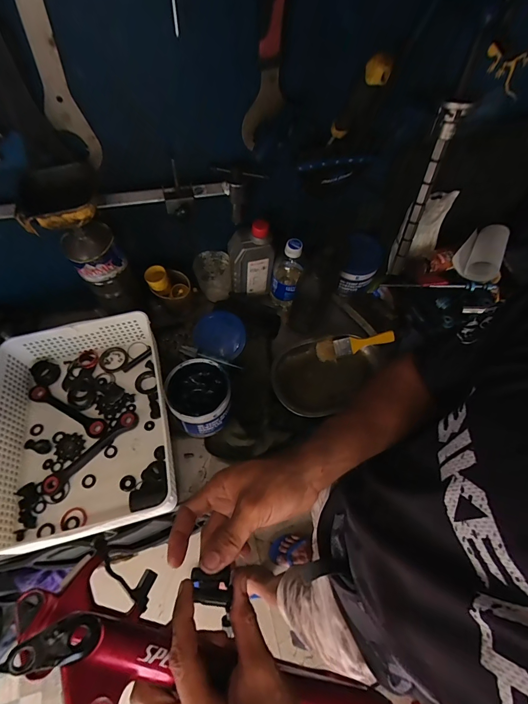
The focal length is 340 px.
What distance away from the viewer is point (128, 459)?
0.534m

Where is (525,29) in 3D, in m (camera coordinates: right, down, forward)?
(0.356, -0.438, 0.462)

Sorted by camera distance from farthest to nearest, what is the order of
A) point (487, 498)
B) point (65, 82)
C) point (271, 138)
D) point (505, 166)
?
point (505, 166) > point (271, 138) > point (65, 82) > point (487, 498)

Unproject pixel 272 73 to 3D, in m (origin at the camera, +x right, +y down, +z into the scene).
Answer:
(0.010, -0.348, 0.423)

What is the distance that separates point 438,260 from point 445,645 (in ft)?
2.029

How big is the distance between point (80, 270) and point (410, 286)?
23.94 inches

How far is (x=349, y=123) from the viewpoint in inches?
19.16

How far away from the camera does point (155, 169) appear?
48.5 centimetres

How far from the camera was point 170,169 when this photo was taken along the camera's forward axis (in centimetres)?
48.5

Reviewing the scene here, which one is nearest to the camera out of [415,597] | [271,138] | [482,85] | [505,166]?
[415,597]

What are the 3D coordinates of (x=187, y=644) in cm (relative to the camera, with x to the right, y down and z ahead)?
(-5.6, 21.5, 25.0)

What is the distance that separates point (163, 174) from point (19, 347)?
0.380 m

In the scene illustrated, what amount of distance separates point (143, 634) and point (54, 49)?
55.9 centimetres

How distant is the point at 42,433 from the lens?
0.561m

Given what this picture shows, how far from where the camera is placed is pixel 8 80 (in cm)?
36.1

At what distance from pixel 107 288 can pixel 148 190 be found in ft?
0.553

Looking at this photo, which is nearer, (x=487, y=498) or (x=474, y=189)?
(x=487, y=498)

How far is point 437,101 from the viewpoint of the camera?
0.526 metres

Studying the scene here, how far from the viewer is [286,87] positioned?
472mm

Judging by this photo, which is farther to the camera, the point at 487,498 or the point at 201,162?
the point at 201,162

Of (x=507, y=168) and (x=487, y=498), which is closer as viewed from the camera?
(x=487, y=498)

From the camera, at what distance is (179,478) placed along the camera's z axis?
553mm

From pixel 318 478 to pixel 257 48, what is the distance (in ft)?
1.619
